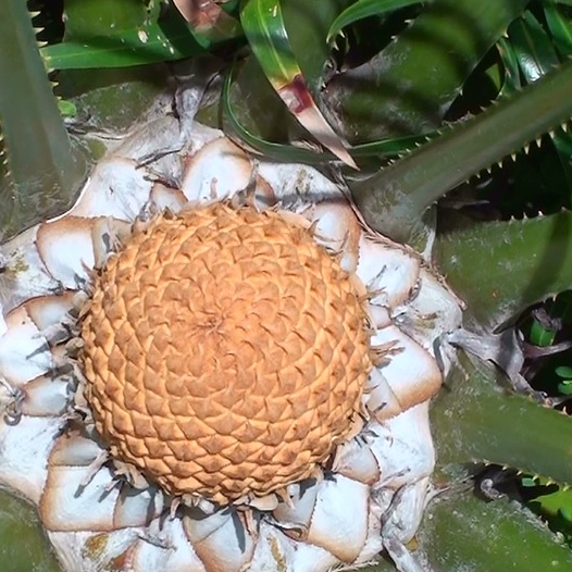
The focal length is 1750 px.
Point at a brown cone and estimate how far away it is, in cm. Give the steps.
Pixel: (224, 352)
Endpoints: (194, 210), (256, 495)
Size in the image = sqrt((256 - 194)**2 + (495 - 210)**2) = 292 px
Physical size ~ 11.9 cm
Depth = focal length * physical size / size in the image = 1750 * 11.9 / 292 = 71.3 cm
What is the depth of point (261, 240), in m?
0.728
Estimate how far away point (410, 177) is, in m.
0.771
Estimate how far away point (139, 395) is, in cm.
71.7
